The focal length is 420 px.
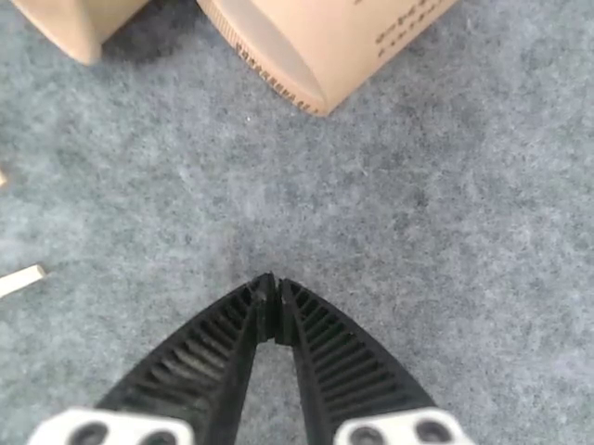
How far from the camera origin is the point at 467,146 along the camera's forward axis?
15.0cm

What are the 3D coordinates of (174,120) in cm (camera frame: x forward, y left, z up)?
(13.4, 4.2, 3.3)

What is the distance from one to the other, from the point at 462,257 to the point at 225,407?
0.098 metres

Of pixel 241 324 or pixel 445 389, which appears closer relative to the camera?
pixel 241 324

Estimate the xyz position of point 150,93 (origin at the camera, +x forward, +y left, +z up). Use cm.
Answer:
(13.4, 5.0, 4.1)

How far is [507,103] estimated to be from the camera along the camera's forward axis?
0.505 ft

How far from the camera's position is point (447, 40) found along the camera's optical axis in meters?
0.152

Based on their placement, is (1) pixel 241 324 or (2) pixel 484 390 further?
(2) pixel 484 390

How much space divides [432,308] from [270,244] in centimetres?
6.0

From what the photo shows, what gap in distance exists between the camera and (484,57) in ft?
0.504

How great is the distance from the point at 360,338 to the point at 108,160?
0.303 feet

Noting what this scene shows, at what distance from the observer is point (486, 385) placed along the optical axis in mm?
145

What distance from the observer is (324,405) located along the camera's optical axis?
0.082 meters

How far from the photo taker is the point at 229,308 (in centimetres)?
11.0

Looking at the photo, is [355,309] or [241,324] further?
[355,309]

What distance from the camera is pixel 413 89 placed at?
14.8cm

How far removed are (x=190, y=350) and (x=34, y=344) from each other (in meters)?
0.061

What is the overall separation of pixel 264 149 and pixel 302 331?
0.062m

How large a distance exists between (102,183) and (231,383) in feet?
0.253

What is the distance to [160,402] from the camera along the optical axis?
0.262ft

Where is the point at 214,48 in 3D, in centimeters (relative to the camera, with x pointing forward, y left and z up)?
(13.9, 3.0, 5.8)
